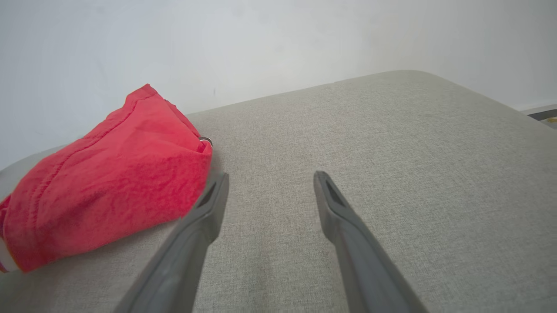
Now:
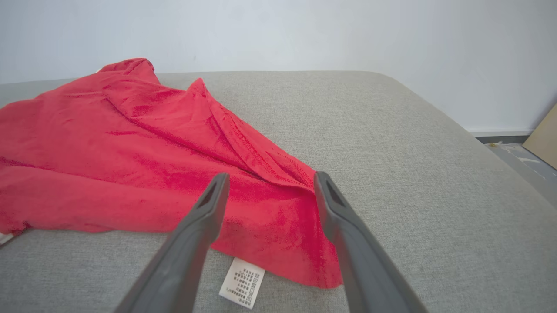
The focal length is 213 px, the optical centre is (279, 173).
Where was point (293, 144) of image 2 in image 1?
[338, 178]
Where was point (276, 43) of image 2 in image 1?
[291, 61]
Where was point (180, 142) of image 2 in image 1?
hidden
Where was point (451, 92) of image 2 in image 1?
[491, 72]
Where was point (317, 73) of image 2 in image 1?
[342, 84]
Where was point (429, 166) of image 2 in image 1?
[512, 179]
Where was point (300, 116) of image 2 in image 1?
[338, 140]
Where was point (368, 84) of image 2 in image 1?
[403, 85]
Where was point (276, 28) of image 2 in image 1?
[289, 46]
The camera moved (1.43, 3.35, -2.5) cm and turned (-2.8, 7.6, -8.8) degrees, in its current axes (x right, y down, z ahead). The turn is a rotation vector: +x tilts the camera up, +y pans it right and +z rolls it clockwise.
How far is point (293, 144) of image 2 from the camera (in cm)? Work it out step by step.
Same point in image 1: (338, 178)
Lens distortion: small
With the camera's turn undone = (338, 178) rotated by (2.8, -7.6, 8.8) degrees = (308, 174)
Parallax in y = 174 − 144 = 30 px
Pixels from centre = 174 − 173 = 1 px
Depth = (focal length × move down − pixels from centre × move ahead) / parallax = (213 × 3.35 − 1 × (-2.5)) / 30 = (713.55 − (-2.5)) / 30 = 716.05 / 30 = 23.9 cm
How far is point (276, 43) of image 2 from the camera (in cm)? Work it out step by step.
Same point in image 1: (291, 61)
Lens distortion: small
With the camera's turn undone = (291, 61) rotated by (2.8, -7.6, 8.8) degrees = (281, 49)
Parallax in y = 49 − 43 = 6 px, too small to triangulate
Estimated depth ≈ 58.4 cm
